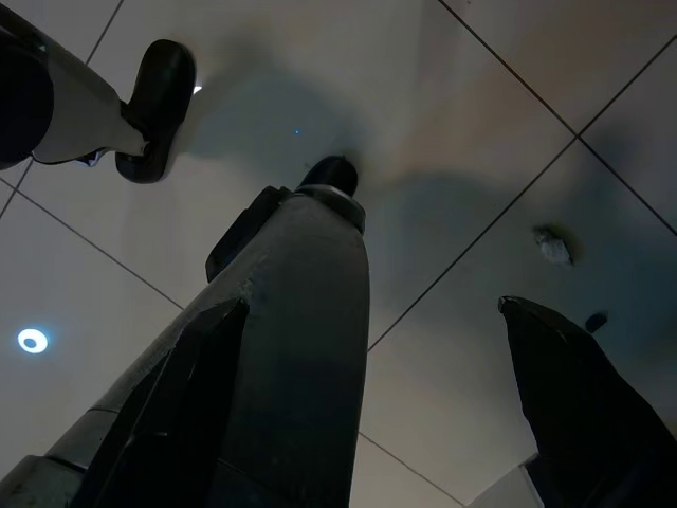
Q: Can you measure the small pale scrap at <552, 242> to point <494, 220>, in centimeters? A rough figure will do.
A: ~8 cm.
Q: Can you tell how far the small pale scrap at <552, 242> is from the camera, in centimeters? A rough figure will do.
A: ~58 cm.
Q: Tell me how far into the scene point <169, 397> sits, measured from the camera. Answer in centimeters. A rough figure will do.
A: ~7 cm.
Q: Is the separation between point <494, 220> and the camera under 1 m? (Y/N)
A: Y.
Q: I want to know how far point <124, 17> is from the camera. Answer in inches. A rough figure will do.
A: ~21 in.
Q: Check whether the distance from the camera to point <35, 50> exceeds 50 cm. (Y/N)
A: N.
